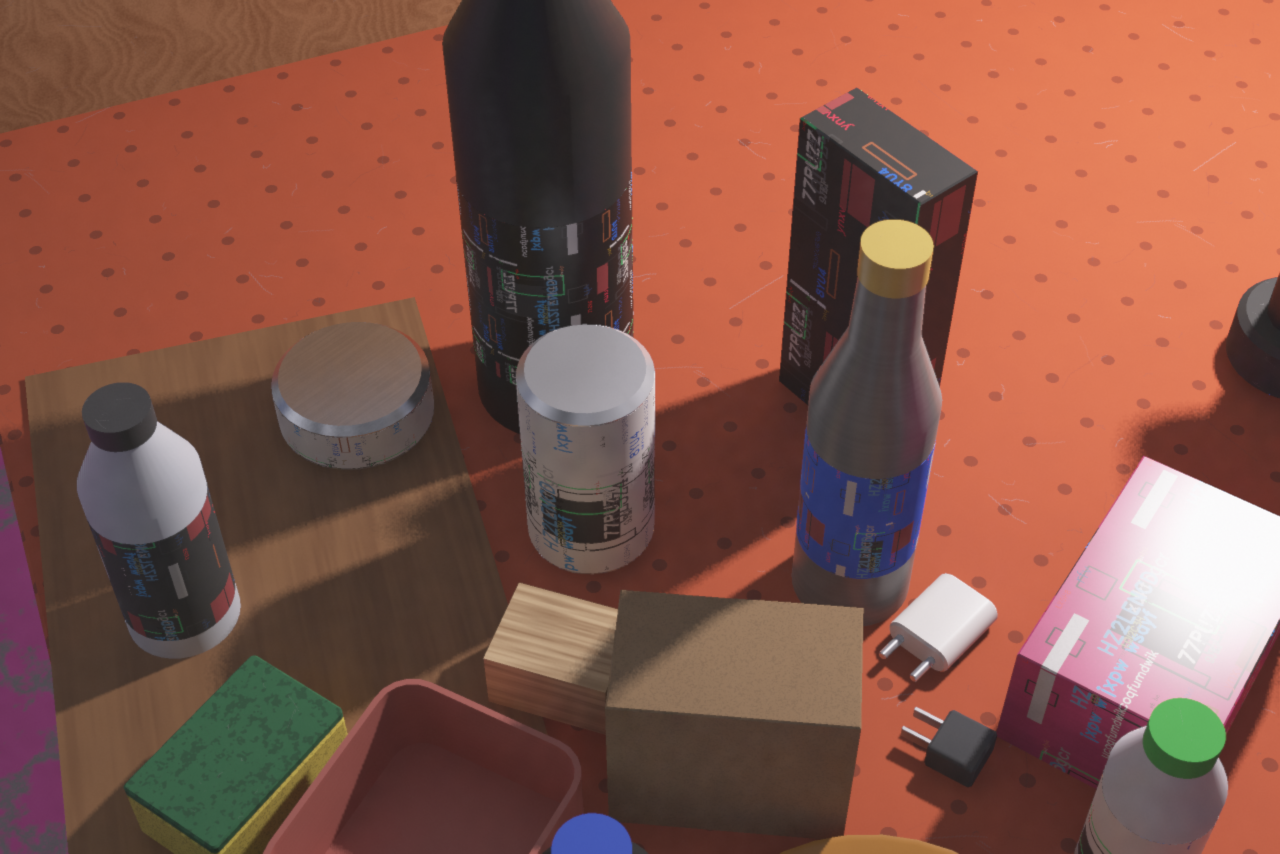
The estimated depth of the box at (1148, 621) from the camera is 81.2 centimeters.
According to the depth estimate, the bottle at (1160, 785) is 72.0 centimeters from the camera.
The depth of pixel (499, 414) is 98.0 centimeters.
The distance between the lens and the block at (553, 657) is 83.6 centimeters.
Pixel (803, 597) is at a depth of 89.9 centimeters.
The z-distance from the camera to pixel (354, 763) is 80.0 centimeters.
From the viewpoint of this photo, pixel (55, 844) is 173.1 centimeters away.
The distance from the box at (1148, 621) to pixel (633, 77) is 55.1 centimeters.
